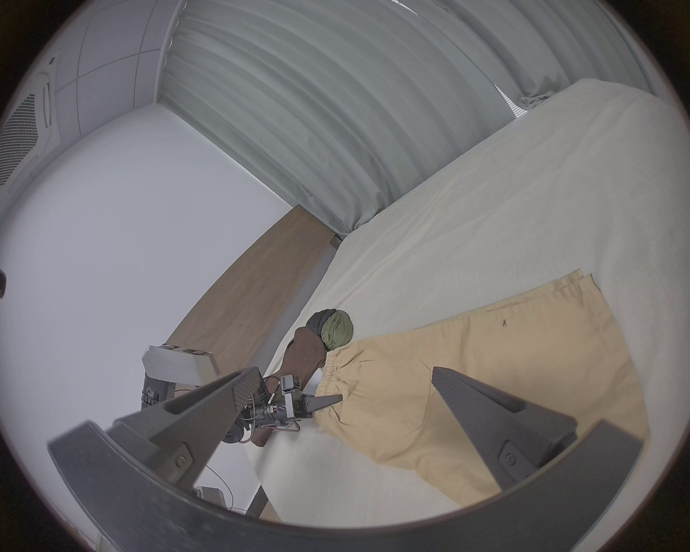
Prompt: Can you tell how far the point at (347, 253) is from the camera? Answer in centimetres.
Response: 114

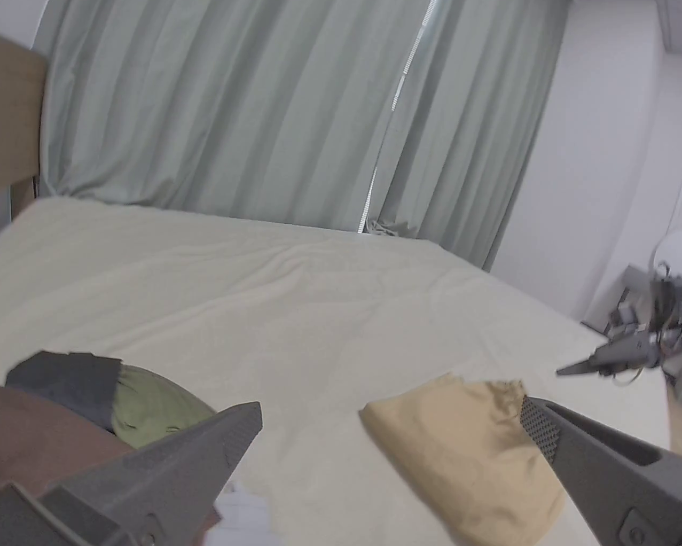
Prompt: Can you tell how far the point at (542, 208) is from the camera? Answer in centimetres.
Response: 174

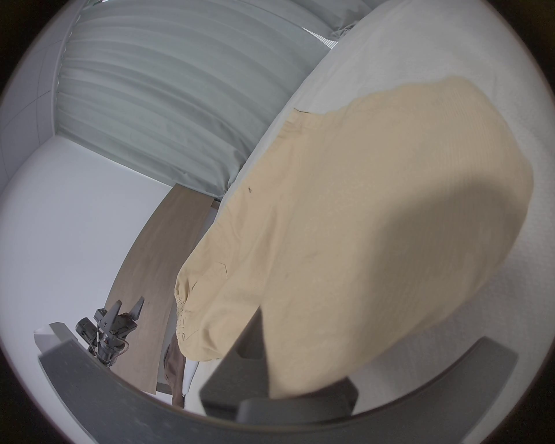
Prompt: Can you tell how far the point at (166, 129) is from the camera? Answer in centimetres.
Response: 85

